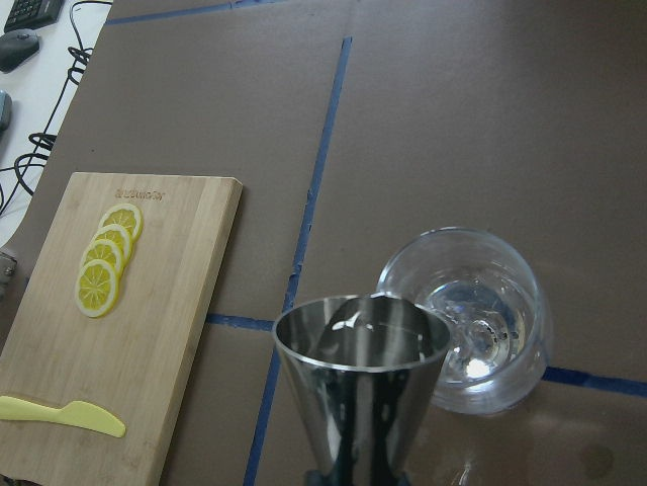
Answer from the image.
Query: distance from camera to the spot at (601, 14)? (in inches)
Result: 16.4 inches
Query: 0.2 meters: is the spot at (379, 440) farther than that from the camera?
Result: no
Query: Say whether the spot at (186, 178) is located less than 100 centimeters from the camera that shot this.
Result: yes
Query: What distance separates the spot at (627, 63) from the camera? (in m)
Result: 0.392 meters
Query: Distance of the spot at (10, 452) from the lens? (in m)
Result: 0.462 meters
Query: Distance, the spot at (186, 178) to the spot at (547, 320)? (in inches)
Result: 14.7 inches
